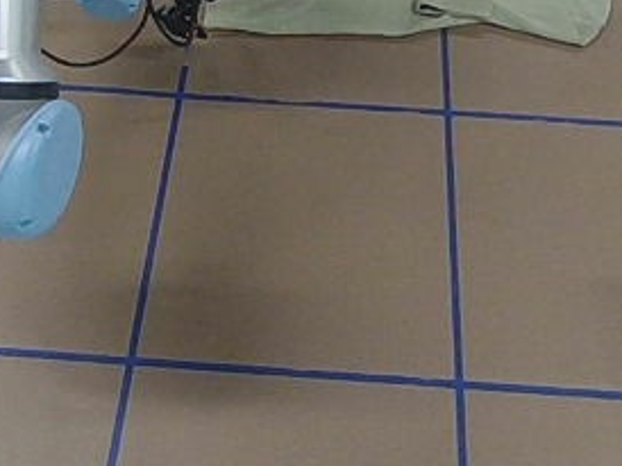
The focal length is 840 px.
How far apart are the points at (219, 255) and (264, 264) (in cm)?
6.2
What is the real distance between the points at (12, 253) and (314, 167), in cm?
42.1
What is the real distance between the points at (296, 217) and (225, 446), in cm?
31.0
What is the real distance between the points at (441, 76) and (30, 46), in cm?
73.8
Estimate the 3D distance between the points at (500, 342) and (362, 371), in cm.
17.6
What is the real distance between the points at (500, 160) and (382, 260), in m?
0.237
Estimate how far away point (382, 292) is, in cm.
107.1
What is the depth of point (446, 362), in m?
1.019
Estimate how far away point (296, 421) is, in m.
0.979
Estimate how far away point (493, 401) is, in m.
0.993
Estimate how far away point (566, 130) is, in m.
1.219
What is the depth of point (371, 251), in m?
1.103
